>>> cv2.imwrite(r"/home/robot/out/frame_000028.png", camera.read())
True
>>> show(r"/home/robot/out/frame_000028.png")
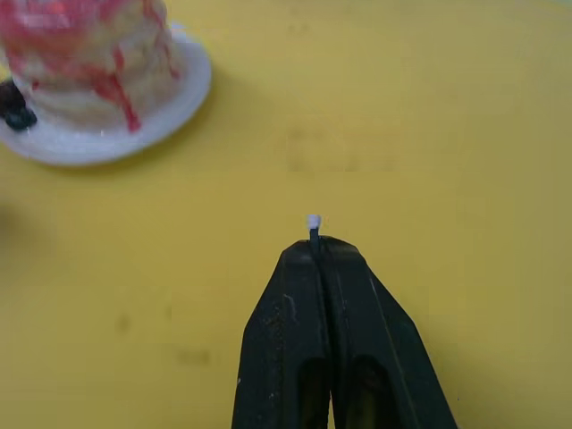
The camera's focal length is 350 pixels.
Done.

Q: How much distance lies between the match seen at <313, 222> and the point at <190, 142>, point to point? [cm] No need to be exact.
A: Around 10 cm.
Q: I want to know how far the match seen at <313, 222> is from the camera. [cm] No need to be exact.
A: Around 12 cm.
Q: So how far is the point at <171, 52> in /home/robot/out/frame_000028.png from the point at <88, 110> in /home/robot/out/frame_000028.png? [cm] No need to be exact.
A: Around 5 cm.
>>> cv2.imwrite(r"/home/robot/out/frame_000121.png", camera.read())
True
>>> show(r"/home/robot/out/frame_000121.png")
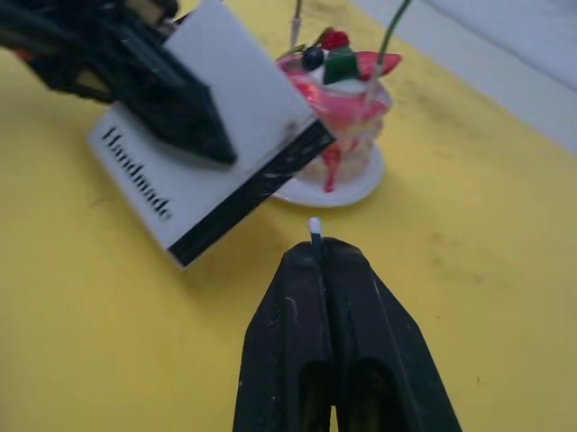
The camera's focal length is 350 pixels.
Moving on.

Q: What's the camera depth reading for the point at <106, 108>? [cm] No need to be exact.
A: Around 26 cm.
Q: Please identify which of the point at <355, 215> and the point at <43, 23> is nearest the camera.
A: The point at <43, 23>.
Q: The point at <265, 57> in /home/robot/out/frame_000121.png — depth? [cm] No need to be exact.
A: Around 13 cm.
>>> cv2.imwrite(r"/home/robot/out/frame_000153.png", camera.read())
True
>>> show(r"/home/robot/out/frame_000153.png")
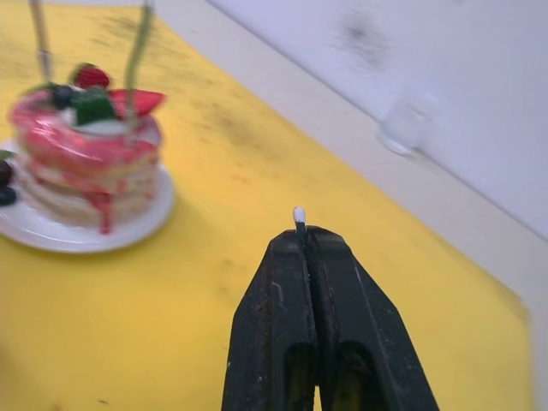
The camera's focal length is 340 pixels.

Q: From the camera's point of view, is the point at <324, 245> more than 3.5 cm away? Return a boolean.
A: True
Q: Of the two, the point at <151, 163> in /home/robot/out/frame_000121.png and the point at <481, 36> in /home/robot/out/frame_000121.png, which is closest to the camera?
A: The point at <151, 163> in /home/robot/out/frame_000121.png.
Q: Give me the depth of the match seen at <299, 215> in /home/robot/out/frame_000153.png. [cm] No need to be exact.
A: Around 11 cm.
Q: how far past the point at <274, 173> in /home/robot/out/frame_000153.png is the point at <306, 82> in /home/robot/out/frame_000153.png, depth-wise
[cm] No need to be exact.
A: Around 29 cm.
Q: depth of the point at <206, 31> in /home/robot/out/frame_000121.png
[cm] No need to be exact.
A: Around 14 cm.
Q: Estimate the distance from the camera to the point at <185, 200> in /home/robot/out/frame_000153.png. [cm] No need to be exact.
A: Around 27 cm.
